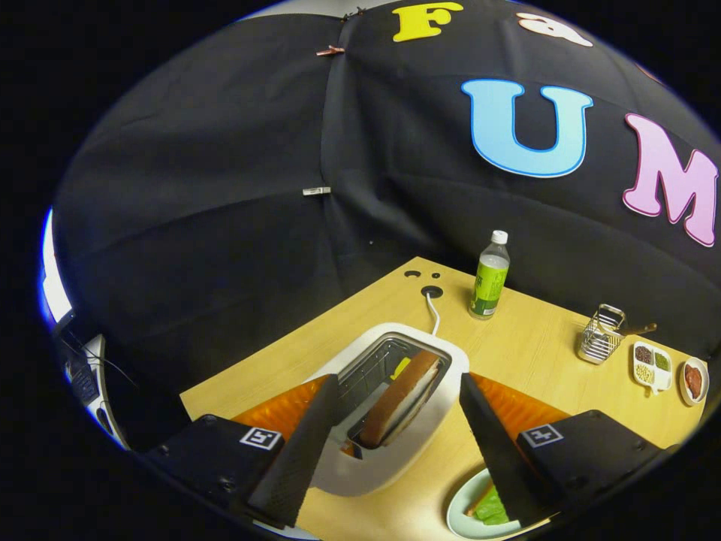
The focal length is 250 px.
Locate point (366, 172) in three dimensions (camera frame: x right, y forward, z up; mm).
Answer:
(10, 777, 381)

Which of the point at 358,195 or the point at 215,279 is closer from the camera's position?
the point at 215,279

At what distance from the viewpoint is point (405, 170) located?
69.4 cm

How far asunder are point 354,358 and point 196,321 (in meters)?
0.656

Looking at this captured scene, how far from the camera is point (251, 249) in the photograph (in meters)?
0.705

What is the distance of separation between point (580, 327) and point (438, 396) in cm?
49.6

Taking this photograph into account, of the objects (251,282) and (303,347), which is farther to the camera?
(251,282)

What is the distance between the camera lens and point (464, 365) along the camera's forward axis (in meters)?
0.198

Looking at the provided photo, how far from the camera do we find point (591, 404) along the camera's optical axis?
0.212 metres

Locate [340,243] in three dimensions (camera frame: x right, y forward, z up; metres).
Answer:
(-0.078, 0.935, 0.116)

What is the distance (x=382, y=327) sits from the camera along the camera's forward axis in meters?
0.261

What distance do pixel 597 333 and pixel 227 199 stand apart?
3.161 ft

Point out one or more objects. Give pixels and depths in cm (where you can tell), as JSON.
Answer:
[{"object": "pale green plate", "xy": [469, 515]}, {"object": "little saucer", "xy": [694, 380]}, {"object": "wire rack", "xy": [599, 336]}, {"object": "white toaster", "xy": [397, 458], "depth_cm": 12.2}, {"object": "green-labelled bottle", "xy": [490, 276], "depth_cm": 43.5}, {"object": "small divided dish", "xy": [651, 366]}]

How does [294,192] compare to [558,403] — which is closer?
[558,403]

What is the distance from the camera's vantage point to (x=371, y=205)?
0.826 metres

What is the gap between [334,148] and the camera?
0.742 metres

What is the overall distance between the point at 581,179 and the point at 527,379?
20.34 inches

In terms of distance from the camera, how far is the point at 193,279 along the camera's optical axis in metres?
0.598
